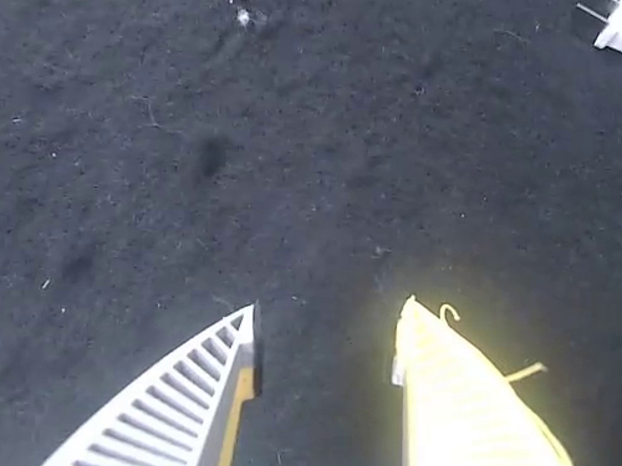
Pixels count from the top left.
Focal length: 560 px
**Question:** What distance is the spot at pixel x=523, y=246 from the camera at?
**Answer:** 20.1 cm

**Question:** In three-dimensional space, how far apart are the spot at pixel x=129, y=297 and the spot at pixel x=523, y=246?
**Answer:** 13.8 cm

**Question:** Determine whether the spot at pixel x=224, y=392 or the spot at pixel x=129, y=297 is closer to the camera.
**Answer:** the spot at pixel x=224, y=392

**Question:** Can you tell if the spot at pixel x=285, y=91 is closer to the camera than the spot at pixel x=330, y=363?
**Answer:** no

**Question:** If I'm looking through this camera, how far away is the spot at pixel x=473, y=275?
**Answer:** 19.6 cm

